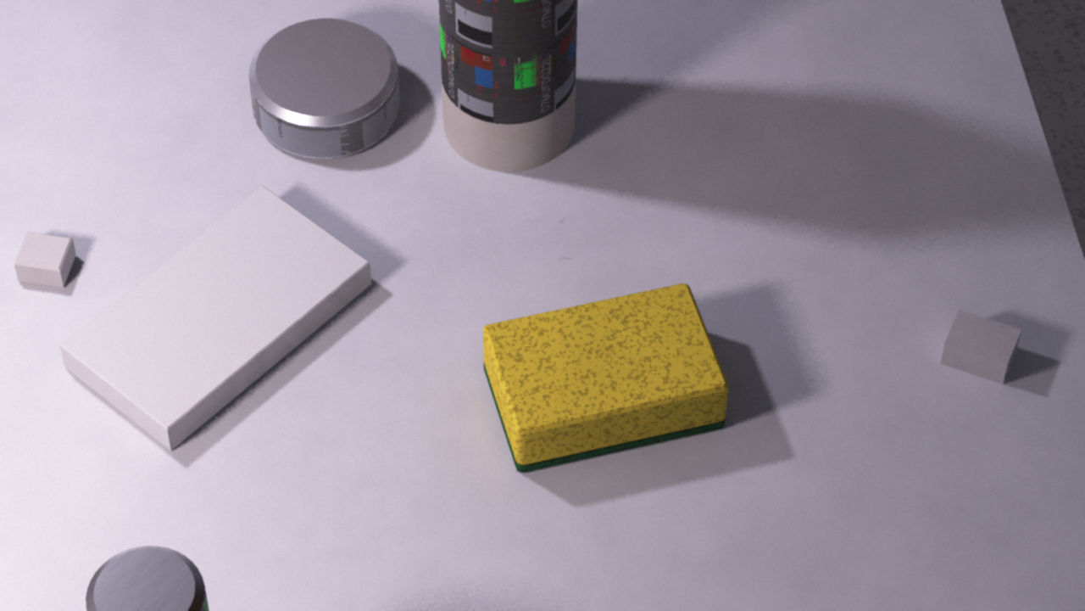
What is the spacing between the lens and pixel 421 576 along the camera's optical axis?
53.42 inches

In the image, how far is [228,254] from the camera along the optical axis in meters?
1.462

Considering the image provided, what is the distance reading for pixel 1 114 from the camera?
1.552m

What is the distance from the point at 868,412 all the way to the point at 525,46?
10.60 inches

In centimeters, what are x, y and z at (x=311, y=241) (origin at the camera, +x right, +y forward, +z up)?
(-12.6, 146.8, 3.5)

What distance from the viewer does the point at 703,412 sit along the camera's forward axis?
4.585 ft

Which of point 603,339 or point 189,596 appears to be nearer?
point 189,596

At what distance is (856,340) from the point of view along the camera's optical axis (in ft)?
4.766

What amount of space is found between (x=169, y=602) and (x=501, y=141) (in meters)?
0.414

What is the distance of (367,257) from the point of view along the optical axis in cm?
148.7

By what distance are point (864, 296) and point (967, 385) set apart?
7.9cm

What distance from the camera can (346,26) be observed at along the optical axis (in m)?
1.549

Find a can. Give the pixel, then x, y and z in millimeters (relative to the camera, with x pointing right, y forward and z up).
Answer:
(325, 87), at (-123, 1519, 123)

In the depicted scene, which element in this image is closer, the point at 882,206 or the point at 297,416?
the point at 297,416

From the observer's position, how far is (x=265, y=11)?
160.6cm

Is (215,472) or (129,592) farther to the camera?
(215,472)

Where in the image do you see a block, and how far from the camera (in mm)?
[45, 259], 1464 mm

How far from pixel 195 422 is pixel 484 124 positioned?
239 mm

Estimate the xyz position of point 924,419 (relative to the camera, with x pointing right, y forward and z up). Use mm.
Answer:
(202, 1420, -60)
